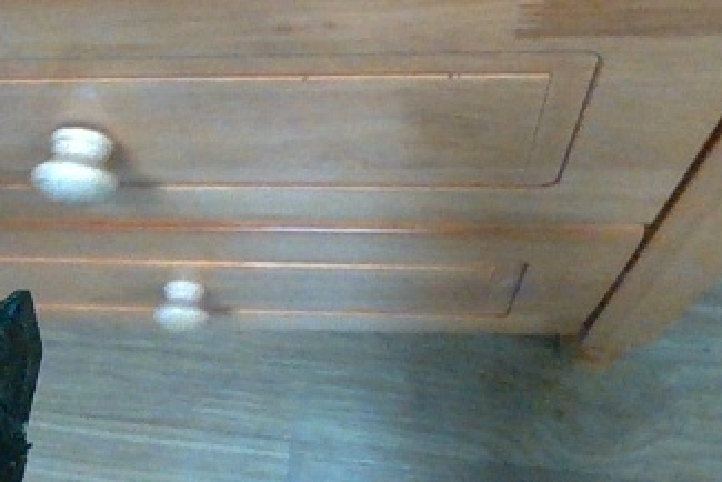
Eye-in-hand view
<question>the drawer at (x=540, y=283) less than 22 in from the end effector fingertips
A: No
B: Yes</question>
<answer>B</answer>
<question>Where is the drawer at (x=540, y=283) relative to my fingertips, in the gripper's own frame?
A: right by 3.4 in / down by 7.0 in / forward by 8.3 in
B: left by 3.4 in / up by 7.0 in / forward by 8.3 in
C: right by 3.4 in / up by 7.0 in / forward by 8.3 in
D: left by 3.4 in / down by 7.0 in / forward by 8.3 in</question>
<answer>A</answer>
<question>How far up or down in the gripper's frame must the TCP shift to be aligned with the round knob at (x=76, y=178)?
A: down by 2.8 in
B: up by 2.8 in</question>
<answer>A</answer>
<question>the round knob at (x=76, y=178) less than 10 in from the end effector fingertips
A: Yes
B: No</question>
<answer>A</answer>
